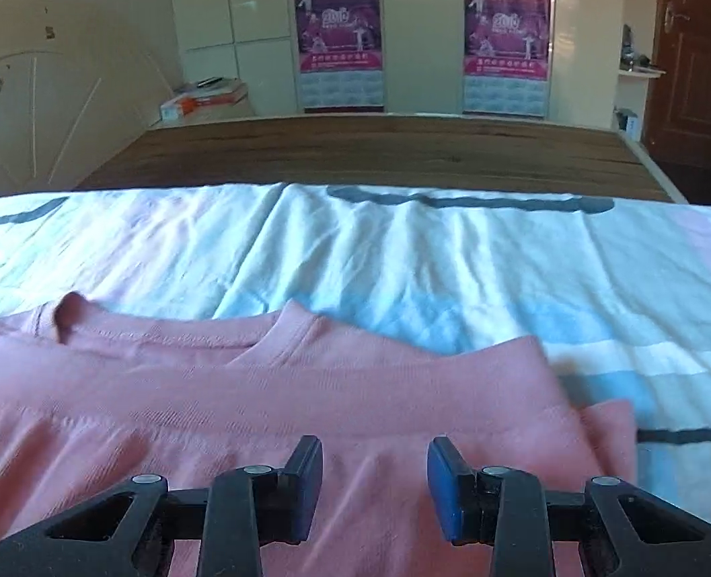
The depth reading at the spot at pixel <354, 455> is 0.207 m.
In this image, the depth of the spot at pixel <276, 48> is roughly 2.164 m.
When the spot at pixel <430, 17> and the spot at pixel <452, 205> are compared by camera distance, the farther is the spot at pixel <430, 17>.
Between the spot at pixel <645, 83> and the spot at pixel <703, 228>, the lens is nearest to the spot at pixel <703, 228>.
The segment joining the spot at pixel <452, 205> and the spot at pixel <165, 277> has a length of 0.226 m.
